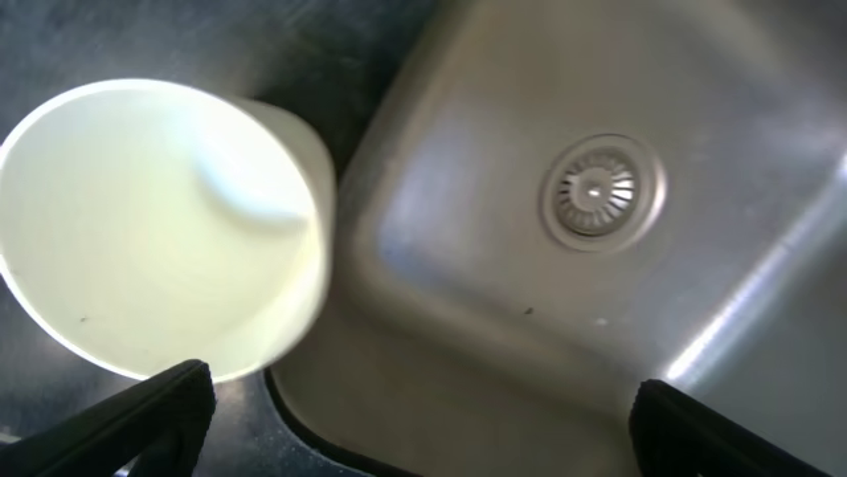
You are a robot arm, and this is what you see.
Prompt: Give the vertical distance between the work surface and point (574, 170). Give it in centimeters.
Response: 0.0 centimeters

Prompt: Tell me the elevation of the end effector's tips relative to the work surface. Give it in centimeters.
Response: 10.2 centimeters

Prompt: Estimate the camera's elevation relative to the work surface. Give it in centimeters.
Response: 18.2 centimeters

